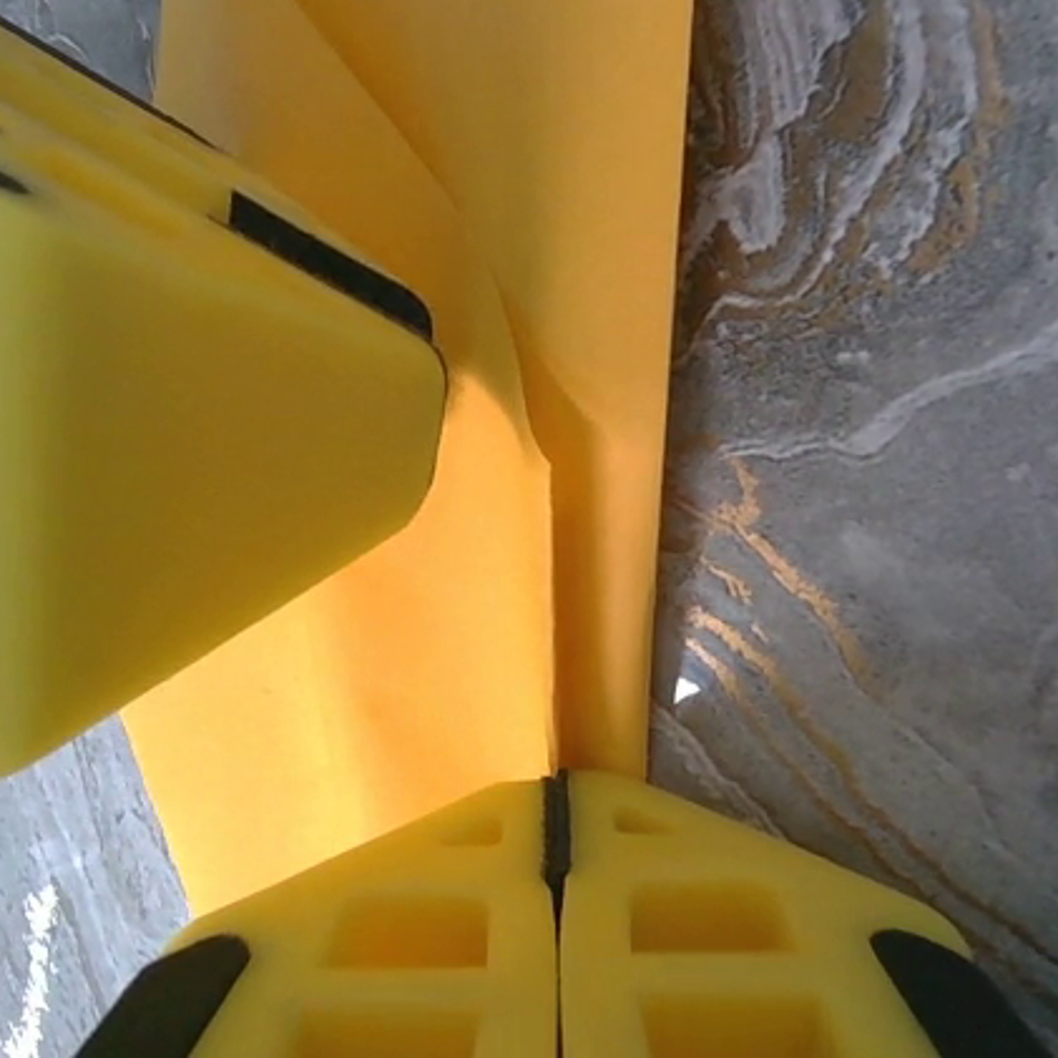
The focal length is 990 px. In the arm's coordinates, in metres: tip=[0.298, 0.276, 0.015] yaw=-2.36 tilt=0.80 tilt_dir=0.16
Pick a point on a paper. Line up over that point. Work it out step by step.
Paper: at (493, 106)
Where the gripper would land: (587, 814)
Gap right in the image ~ -0.005 m
Gap up in the image ~ 0.069 m
Image right, in the arm's axes = (cos(yaw), sin(yaw)) = (cos(-2.36), sin(-2.36)) = (-0.710, -0.704)
Image up, in the arm's axes = (-sin(yaw), cos(yaw)) = (0.704, -0.710)
Move = gap right * image right + gap up * image up = -0.005 * (-0.710, -0.704) + 0.069 * (0.704, -0.710) = (0.052, -0.045) m
Goal = tip + move = (0.298, 0.276) + (0.052, -0.045) = (0.350, 0.231) m
Length of the move = sqrt(0.052**2 + (-0.045)**2) = 0.069 m
Lined up already (within 0.02 m)? 0.069 >= 0.02, so no
